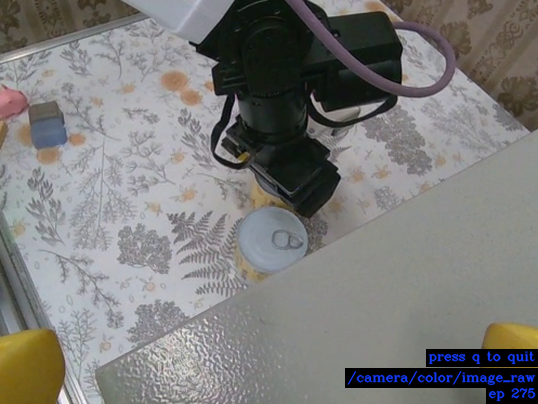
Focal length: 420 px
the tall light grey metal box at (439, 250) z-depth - 130 mm.
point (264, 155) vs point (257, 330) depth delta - 274 mm.
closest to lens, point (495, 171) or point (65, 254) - Point (495, 171).
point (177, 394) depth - 102 mm.
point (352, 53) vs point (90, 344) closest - Point (352, 53).
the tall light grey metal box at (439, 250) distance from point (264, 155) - 268 mm.
